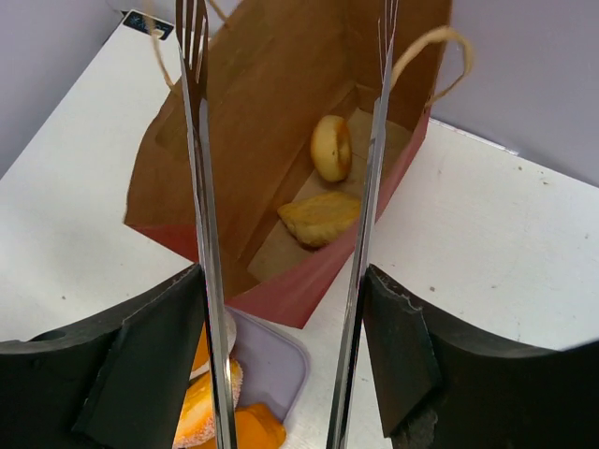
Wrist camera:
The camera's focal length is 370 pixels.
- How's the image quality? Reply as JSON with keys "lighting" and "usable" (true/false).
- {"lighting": "even indoor light, a bit dim inside the bag", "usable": true}
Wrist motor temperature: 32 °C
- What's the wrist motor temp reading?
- 32 °C
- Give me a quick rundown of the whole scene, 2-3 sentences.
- An open paper bag with a brown interior and reddish outside lies on a white surface, with two yellow-orange food-like items inside. Below it, partly behind the left finger, is a greyish-purple tray or plate with more orange and yellow items. Two metal gripper fingers on black mounts extend up through the view.
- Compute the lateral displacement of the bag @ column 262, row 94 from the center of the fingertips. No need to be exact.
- 31 mm left, more or less.
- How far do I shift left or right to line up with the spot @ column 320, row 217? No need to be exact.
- From here, 31 mm right.
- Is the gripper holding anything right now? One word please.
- No
